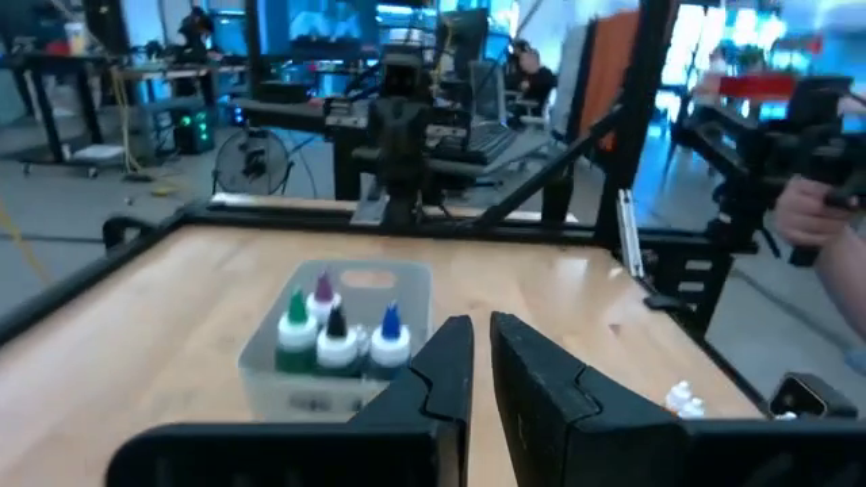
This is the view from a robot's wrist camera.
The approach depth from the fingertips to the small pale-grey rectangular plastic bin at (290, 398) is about 14.4 centimeters.
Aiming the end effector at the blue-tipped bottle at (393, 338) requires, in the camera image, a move down.
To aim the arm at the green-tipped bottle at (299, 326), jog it 10.9 centimeters left and 10.4 centimeters down.
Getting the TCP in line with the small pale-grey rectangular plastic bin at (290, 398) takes 10.9 centimeters left and 13.9 centimeters down.
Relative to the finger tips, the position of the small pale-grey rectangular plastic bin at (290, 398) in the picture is lower.
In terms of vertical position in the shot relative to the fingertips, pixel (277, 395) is further down.
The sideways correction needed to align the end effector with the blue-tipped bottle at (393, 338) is 4.1 centimeters left.
